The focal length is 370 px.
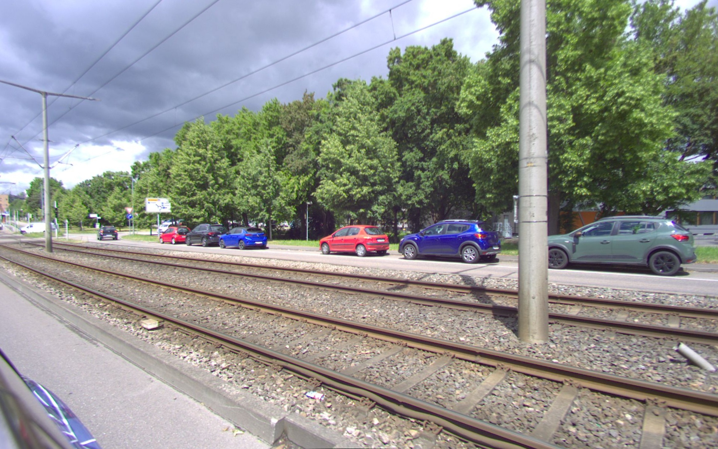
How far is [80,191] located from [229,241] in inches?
2808

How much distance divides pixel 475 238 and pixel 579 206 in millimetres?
4153

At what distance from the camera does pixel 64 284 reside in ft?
35.2

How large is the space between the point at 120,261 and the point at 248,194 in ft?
38.4

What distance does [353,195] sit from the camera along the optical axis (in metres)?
21.5

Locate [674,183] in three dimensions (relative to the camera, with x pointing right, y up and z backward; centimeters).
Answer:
(1069, 128, -1245)

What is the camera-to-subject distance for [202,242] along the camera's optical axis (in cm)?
2693

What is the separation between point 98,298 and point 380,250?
11119 mm

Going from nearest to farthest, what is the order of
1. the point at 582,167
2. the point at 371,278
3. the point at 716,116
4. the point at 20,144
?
the point at 371,278, the point at 582,167, the point at 716,116, the point at 20,144

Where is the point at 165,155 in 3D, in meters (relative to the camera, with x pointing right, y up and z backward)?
(-28.75, 10.07, -57.23)

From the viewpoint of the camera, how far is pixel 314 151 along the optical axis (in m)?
33.2

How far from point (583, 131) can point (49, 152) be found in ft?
100

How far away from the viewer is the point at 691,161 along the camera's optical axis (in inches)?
489

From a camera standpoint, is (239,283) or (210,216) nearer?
(239,283)

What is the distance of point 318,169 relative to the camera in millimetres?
32630

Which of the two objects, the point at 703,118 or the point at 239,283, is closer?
the point at 239,283

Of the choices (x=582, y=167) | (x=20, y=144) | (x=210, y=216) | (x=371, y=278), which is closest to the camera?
(x=371, y=278)

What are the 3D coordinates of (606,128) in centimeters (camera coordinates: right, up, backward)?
(832, 302, -1227)

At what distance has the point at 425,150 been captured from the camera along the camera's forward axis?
26.9m

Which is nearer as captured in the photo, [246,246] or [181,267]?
[181,267]

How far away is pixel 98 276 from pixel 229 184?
24.5 metres

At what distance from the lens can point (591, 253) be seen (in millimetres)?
10937

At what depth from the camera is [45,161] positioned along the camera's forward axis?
24477 mm
